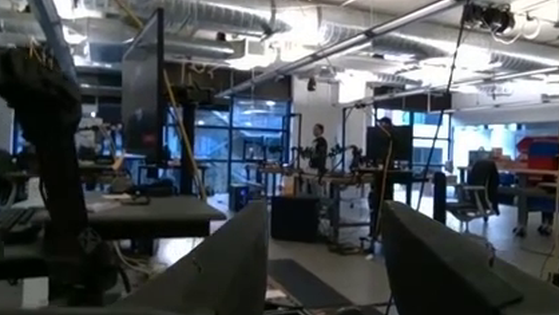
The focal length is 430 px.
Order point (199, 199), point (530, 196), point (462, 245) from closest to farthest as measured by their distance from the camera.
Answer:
1. point (462, 245)
2. point (199, 199)
3. point (530, 196)

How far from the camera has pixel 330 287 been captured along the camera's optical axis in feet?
11.777

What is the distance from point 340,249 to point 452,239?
476.1cm

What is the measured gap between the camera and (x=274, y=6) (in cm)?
467.2

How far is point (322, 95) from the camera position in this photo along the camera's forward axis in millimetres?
5715

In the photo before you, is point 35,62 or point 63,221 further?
point 63,221

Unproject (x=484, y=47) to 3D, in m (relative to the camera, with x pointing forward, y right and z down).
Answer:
(4.975, 2.408, -1.286)

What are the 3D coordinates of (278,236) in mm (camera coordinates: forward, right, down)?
(5209, -5, 935)

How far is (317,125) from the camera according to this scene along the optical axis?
218.70 inches

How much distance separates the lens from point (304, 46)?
540.1cm

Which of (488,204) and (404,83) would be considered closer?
(488,204)

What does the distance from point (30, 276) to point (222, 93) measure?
16.217 feet

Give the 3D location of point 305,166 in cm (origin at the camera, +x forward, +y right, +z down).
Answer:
(551.5, 33.3, 11.6)

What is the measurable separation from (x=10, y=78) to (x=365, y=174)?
4356 millimetres

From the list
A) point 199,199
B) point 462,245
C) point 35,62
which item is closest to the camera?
point 462,245

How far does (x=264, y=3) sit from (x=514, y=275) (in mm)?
4883

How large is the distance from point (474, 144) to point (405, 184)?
1400 mm

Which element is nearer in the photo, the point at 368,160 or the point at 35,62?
the point at 35,62

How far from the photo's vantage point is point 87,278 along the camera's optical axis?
2.236ft

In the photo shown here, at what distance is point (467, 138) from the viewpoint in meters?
5.337

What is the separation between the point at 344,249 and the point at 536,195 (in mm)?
1948

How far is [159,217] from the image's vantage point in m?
1.108

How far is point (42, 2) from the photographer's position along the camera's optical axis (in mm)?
3973
